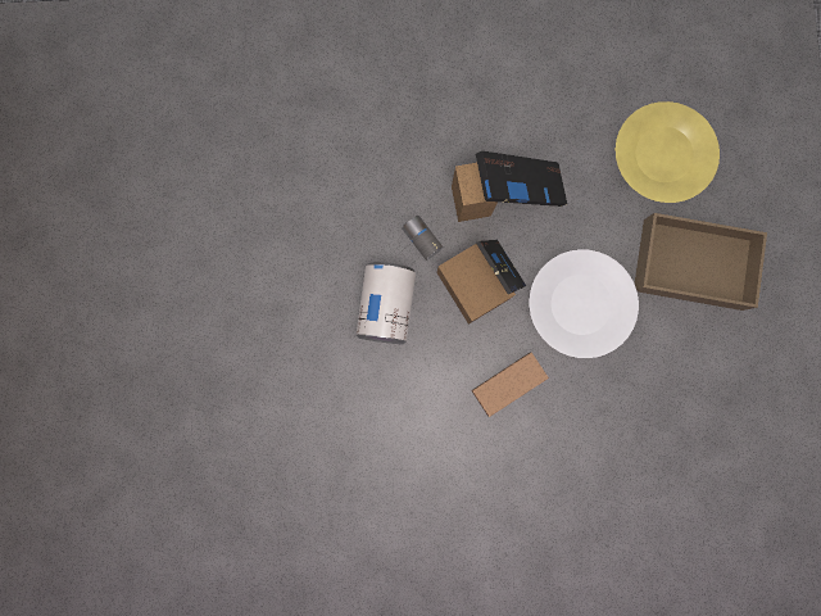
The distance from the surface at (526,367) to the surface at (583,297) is 141 millimetres.
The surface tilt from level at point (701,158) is 22 degrees.
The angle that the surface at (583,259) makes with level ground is 24 degrees.
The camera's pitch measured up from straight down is 6 degrees.
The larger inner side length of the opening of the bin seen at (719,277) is 158 millimetres.
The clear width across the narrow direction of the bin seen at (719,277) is 103 millimetres.
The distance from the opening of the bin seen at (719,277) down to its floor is 40 millimetres.
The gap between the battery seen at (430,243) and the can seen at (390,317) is 28 millimetres.
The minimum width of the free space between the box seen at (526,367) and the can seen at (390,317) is 120 millimetres.
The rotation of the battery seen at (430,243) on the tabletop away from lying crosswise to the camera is 53 degrees.
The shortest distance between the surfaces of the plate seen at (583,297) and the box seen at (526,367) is 26 millimetres.
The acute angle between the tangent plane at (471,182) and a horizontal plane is 0 degrees.
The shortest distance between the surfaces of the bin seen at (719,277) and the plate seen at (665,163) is 27 millimetres.
